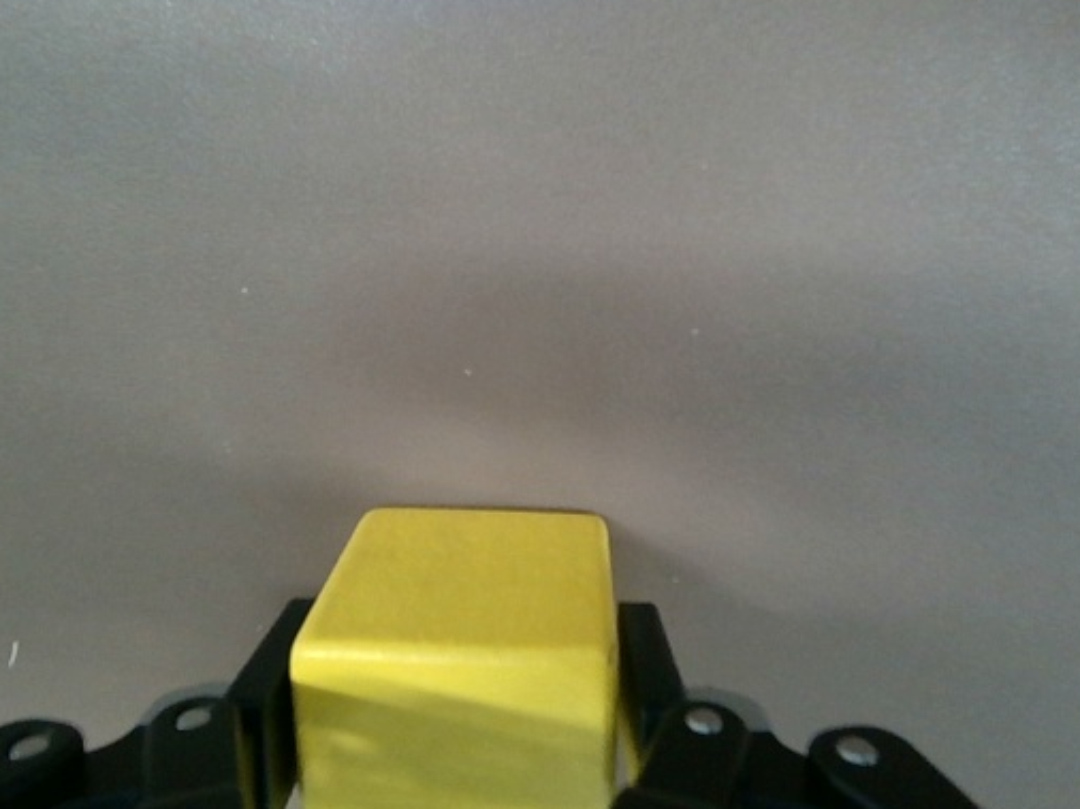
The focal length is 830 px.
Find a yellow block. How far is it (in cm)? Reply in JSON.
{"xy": [453, 658], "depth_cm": 12.3}
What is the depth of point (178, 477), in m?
0.168
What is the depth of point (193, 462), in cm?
16.7
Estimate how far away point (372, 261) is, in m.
0.155
